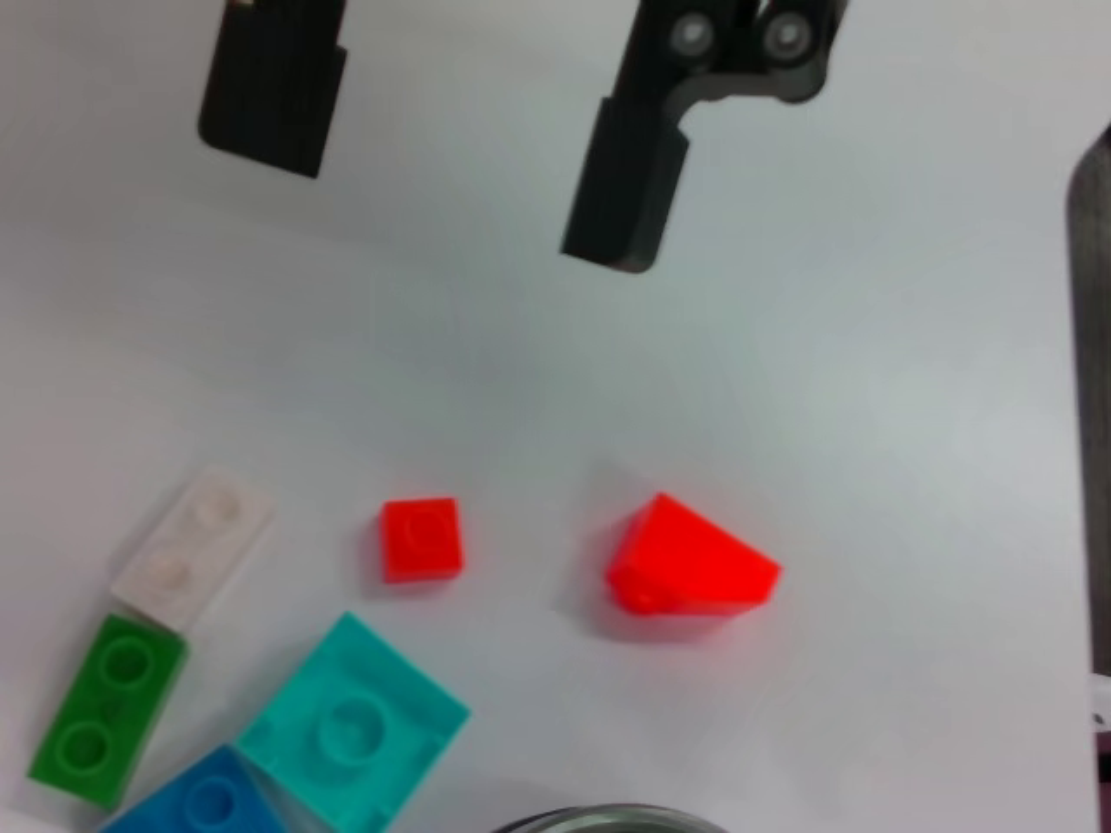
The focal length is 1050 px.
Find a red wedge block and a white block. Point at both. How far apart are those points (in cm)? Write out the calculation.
Red wedge block: pixel (693, 563), depth ~ 22.9 cm
White block: pixel (193, 547), depth ~ 21.2 cm
Offset across the image ~ 10.2 cm
Depth offset = 22.9 - 21.2 = 1.7 cm
Distance = sqrt(offset across the image**2 + depth offset**2) = sqrt(10.2**2 + 1.7**2) = 10.3 cm
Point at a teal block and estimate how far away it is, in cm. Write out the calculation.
Location: (351, 738)
Edges: (288, 680), (418, 784)
Span in pixels = sqrt((418 - 288)**2 + (784 - 680)**2) = 166 px
Physical span ~ 3.2 cm
Distance = focal length * physical span / span in pixels = 1050 * 3.2 / 166 = 20.2 cm
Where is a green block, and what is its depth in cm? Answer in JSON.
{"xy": [110, 719], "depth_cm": 19.7}
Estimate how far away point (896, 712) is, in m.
0.243
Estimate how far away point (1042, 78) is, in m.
0.335
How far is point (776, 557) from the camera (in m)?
0.249
